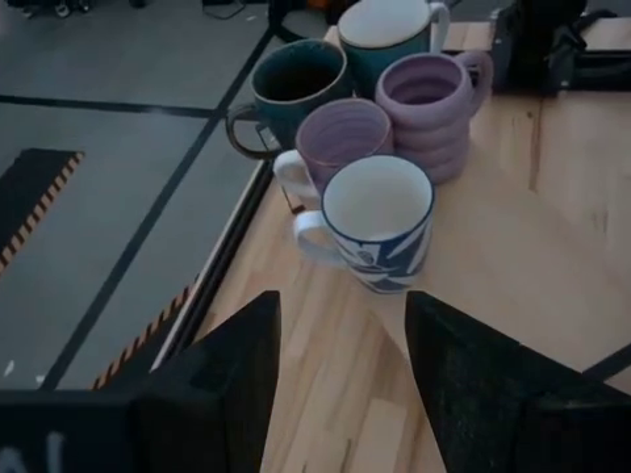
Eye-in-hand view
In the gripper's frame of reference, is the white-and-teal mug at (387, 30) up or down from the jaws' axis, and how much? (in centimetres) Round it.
11 cm up

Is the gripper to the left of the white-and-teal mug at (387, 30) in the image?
Yes

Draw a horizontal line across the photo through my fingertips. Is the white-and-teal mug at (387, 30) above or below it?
Above

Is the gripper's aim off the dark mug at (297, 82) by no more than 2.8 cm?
No

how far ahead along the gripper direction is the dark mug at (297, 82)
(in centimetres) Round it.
About 41 cm

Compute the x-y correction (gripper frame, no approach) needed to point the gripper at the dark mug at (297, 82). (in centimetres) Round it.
3 cm left, 6 cm up

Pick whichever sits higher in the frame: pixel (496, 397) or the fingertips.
The fingertips

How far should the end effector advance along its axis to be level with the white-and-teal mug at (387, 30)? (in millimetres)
About 363 mm

